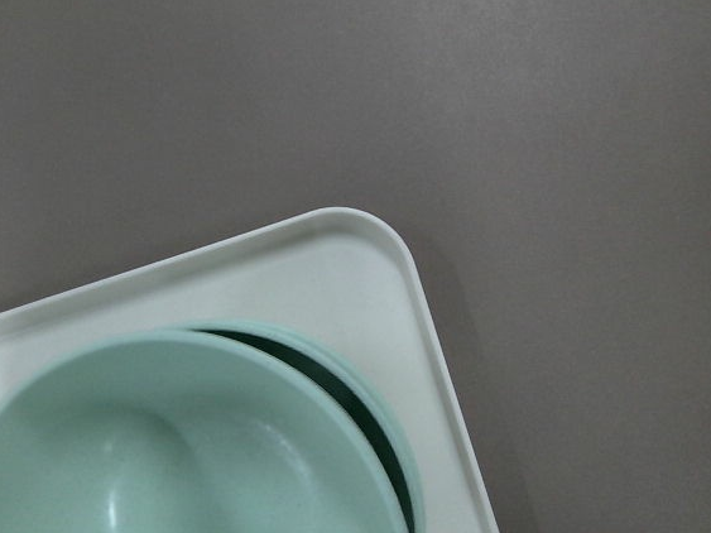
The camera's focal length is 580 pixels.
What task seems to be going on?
Mint-green bowls seem to be being stacked or unstacked on a white tray.
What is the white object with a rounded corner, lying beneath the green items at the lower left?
A white tray
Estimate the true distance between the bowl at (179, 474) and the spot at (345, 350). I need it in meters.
Around 0.081 meters
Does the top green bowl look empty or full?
It looks empty
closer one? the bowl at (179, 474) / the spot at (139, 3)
The bowl at (179, 474)
